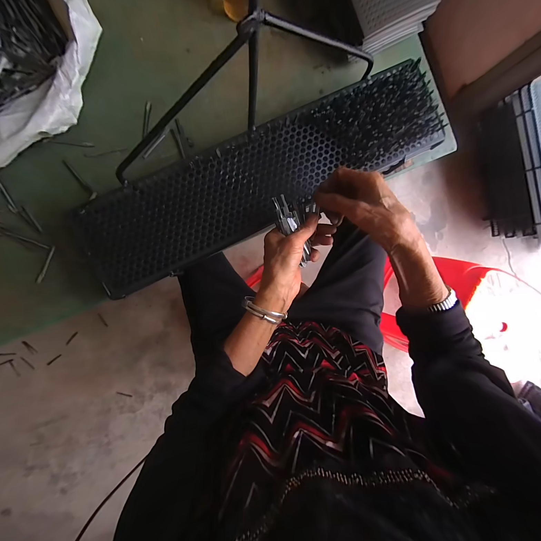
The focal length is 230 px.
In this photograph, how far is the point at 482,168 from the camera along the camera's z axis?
3.634ft

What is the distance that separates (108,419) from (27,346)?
0.434 meters

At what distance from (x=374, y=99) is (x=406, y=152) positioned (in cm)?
9.7

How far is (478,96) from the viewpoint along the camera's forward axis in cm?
101.7

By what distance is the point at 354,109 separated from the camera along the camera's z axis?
1.153ft

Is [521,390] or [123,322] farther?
[521,390]

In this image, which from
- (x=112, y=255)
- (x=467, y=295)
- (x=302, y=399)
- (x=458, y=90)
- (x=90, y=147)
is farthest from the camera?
(x=458, y=90)

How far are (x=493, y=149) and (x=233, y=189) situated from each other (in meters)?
1.326

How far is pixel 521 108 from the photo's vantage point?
2.895ft

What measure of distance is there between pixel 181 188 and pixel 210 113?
0.170 meters

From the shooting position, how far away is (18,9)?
35.0cm

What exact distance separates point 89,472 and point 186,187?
54.11 inches

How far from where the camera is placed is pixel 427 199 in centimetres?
112.4

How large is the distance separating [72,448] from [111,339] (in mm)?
512

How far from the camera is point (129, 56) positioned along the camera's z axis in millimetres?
386

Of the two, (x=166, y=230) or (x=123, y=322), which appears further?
(x=123, y=322)

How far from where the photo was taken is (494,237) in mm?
1177

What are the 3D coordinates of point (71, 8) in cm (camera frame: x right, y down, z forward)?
(-27.8, -36.7, 32.1)

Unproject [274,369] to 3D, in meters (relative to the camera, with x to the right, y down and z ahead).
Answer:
(0.006, 0.161, 0.371)

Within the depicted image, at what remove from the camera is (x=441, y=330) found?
1.042ft

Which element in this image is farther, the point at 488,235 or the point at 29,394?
the point at 488,235

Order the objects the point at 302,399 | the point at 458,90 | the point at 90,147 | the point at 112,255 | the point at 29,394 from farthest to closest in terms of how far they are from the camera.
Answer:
the point at 458,90, the point at 29,394, the point at 90,147, the point at 112,255, the point at 302,399

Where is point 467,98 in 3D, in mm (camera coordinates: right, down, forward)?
(905, -788, 1053)
